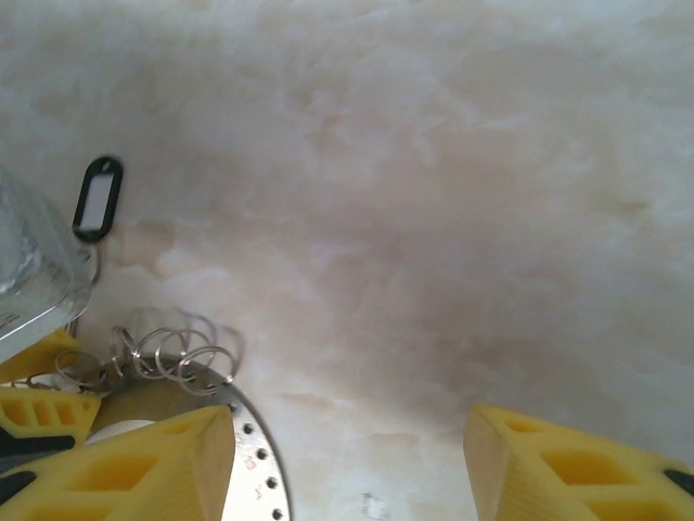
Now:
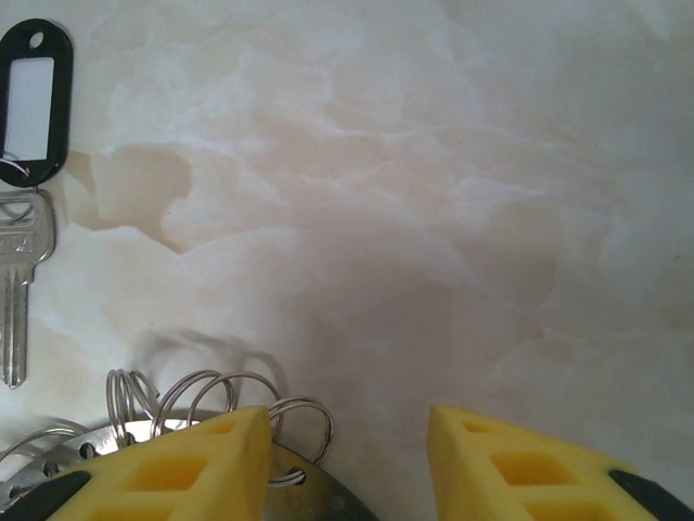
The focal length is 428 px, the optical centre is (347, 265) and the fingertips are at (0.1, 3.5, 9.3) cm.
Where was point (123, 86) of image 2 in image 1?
[146, 189]
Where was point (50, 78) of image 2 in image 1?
[109, 186]
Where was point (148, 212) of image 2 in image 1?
[148, 257]
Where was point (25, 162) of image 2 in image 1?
[89, 230]
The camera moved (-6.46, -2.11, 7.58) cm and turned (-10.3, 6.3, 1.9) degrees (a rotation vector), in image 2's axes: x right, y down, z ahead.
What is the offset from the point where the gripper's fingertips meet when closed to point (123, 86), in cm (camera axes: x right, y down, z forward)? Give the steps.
Same point in image 1: (146, 189)
Lens distortion: small
With the camera's turn undone = (146, 189) rotated by (10.3, -6.3, -1.9) degrees = (69, 107)
Shift in x = 69 − 123 = -54 px
Pixels from centre = 69 − 347 = -278 px
Depth = (focal length × move right − pixels from centre × move ahead) ÷ shift = (428 × (-6.46) − (-278) × 7.58) ÷ (-54) = (-2764.88 − (-2107.24)) ÷ (-54) = -657.64 ÷ (-54) = 12.2 cm
Right of the camera = (x − centre x) × depth ÷ focal length = (123 − 347) × 12.2 ÷ 428 = -6.4 cm
Down from the camera = (y − centre y) × depth ÷ focal length = (86 − 265) × 12.2 ÷ 428 = -5.1 cm
Offset = (right, down, depth) − fingertips = (-6.4, -5.1, 12.2) − (0.1, 3.5, 9.3) = (-6.5, -8.6, 2.9) cm
Between the fingers? no
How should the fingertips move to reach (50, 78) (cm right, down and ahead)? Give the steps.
Same point in image 1: (109, 186)
Lens distortion: small
With the camera's turn undone = (109, 186) rotated by (10.3, -6.3, -1.9) degrees = (24, 103)
Shift in x = 24 − 50 = -26 px
Pixels from centre = 24 − 347 = -323 px
Depth = (focal length × move right − pixels from centre × move ahead) ÷ shift = (428 × (-6.46) − (-323) × 7.58) ÷ (-26) = (-2764.88 − (-2448.34)) ÷ (-26) = -316.54 ÷ (-26) = 12.2 cm
Right of the camera ≈ -8.6 cm
Down from the camera ≈ -5.4 cm
Offset = (right, down, depth) − fingertips = (-8.6, -5.4, 12.2) − (0.1, 3.5, 9.3) = (-8.7, -8.9, 2.9) cm
Between the fingers? no
